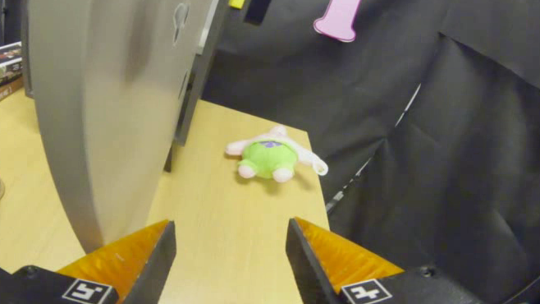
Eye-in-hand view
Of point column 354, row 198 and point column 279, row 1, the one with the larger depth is point column 354, row 198.
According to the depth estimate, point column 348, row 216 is 45.3 inches from the camera.
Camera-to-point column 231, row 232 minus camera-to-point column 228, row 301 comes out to 4.1 inches.
